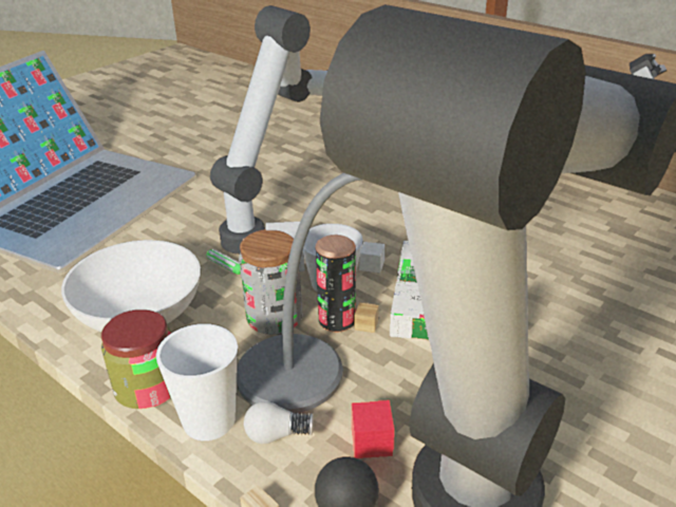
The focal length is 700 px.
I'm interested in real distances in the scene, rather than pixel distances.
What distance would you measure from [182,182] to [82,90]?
615mm

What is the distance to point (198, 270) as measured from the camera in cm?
99.1

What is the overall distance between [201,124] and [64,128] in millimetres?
302

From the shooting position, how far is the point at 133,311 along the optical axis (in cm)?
86.2

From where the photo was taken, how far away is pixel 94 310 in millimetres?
1003

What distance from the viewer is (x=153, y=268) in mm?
1065

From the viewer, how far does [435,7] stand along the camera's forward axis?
144.1 centimetres

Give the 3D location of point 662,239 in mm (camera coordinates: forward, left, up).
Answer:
(1156, -539, 24)

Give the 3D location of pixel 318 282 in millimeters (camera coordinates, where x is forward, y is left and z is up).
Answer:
(939, 26, -39)

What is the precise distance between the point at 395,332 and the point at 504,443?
13.94 inches

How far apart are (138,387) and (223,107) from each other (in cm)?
95.8

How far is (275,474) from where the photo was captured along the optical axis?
0.778 m

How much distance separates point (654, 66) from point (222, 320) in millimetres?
650

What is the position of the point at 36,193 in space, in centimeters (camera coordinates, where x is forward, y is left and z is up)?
(129.1, 55.5, 11.0)

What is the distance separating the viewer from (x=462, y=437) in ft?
2.100

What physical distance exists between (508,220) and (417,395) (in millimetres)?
330

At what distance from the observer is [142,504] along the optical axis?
152.9 centimetres

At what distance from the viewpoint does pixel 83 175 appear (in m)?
1.345
